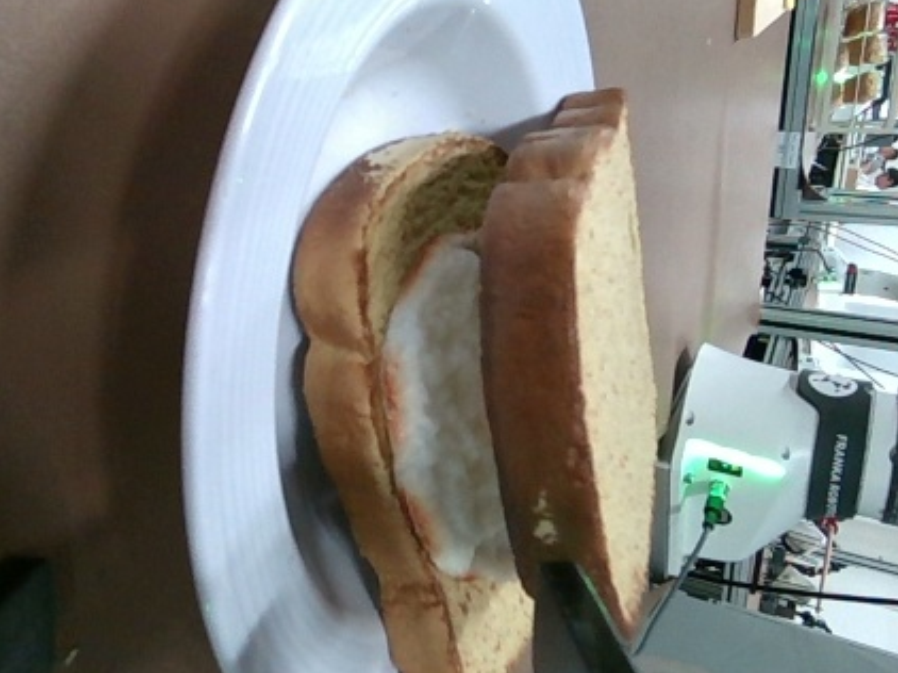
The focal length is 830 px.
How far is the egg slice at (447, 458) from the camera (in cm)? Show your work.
Real size ≈ 7.6 cm
Opposite edges: (424, 259), (461, 576)
Size in the image = √((461 - 424)² + (576 - 259)²) = 319 px
Distance = focal length · real size / size in the image = 830 · 7.6 / 319 = 19.8 cm
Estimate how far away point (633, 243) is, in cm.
23.8
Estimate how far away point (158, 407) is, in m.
0.166
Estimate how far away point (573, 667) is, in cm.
12.3
